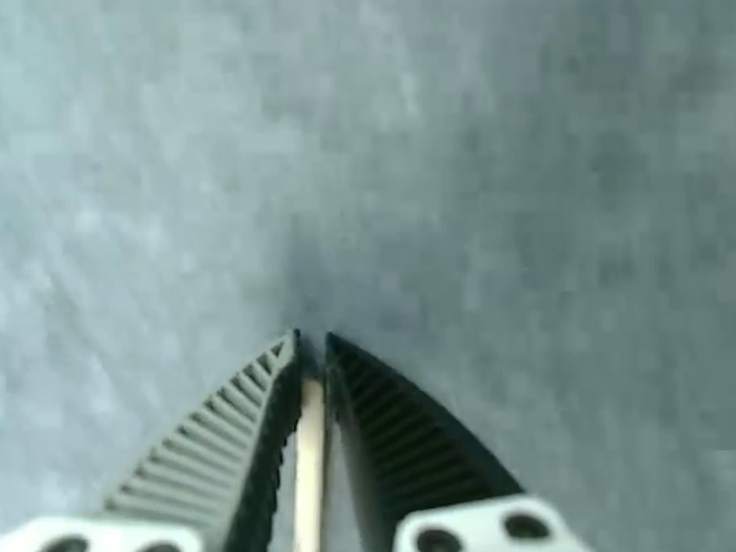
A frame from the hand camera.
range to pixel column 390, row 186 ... 12 cm.
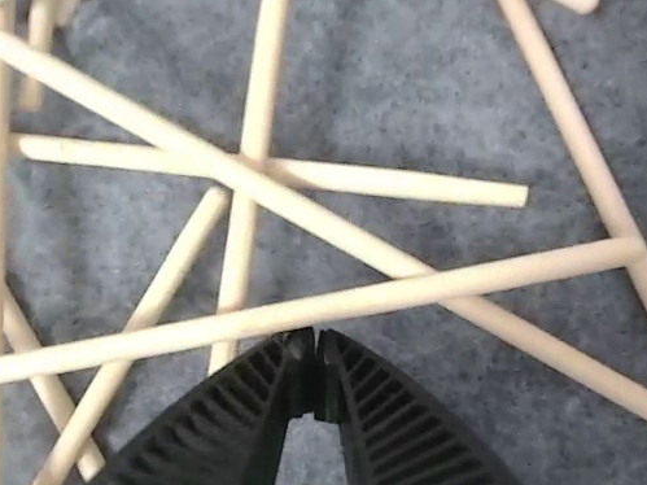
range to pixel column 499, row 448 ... 13 cm.
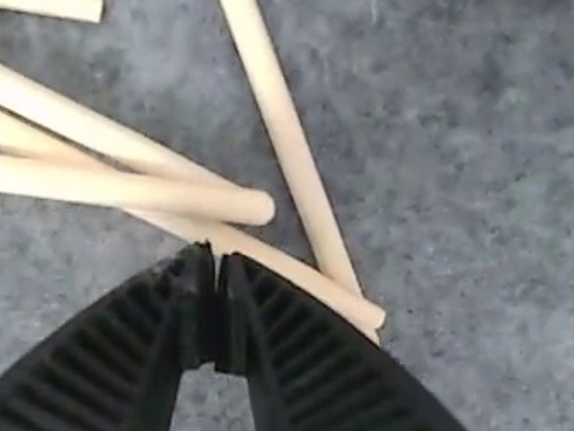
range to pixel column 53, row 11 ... 13 cm.
